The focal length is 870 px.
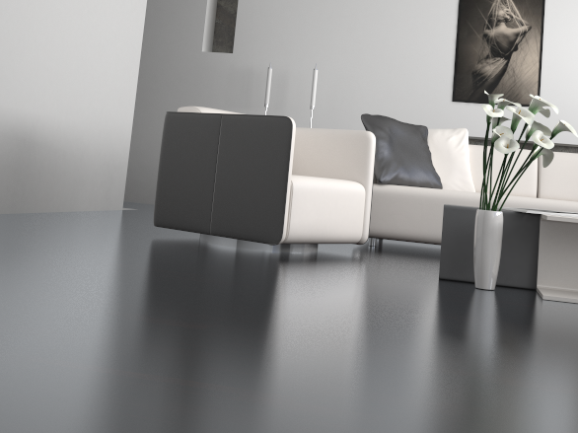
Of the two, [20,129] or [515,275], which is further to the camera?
[20,129]

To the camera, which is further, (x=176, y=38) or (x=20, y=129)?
(x=176, y=38)

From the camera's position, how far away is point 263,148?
422cm

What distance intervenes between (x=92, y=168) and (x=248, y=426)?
514 cm

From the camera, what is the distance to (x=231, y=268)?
136 inches

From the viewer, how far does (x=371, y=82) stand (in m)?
7.80

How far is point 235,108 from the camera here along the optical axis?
8102 millimetres

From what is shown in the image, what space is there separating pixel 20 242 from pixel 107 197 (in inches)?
114

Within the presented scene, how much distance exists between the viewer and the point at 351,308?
2683mm

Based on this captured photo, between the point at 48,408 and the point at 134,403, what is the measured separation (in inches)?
5.3

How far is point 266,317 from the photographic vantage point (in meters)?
2.37

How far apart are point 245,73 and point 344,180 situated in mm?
3748

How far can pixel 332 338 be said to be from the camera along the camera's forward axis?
2145 millimetres

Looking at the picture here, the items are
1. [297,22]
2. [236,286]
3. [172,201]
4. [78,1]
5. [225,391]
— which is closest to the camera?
[225,391]

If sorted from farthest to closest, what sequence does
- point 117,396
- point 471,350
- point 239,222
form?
point 239,222 > point 471,350 > point 117,396

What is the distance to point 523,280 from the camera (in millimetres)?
3719

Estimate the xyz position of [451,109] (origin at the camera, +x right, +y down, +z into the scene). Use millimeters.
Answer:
(1437, -934, 7638)

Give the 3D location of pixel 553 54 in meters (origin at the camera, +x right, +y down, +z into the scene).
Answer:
(2.31, -1.39, 7.42)

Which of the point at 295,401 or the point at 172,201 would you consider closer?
the point at 295,401

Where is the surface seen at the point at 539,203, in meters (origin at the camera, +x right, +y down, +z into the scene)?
(1.47, -0.08, 5.16)

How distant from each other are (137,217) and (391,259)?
2.22 meters

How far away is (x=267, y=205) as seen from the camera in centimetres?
420

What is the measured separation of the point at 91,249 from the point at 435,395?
2303mm
